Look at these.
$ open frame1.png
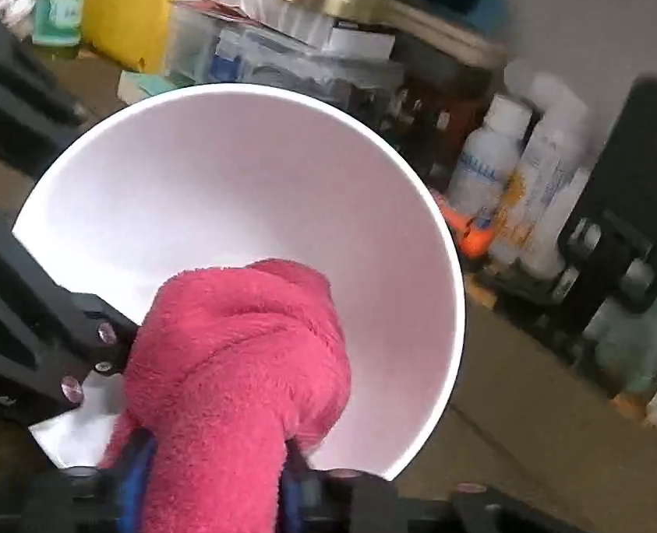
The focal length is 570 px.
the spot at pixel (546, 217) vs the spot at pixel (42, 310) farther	The spot at pixel (546, 217)
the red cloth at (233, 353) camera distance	0.134m
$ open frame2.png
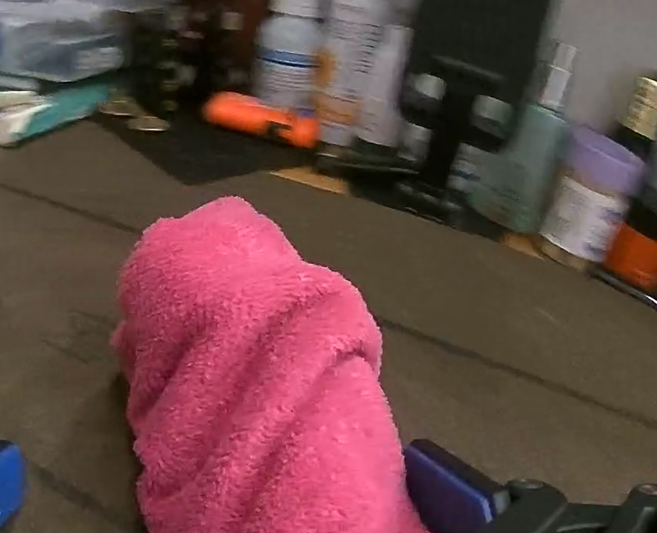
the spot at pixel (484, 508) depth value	0.087m
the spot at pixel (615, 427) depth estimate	0.187m
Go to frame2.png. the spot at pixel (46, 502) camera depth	0.119m
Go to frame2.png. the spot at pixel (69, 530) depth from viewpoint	0.114m
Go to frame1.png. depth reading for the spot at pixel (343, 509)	0.092m
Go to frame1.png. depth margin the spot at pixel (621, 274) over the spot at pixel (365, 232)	0.110m
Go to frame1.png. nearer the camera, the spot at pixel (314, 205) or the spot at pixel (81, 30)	The spot at pixel (314, 205)
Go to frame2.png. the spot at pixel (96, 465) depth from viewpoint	0.132m
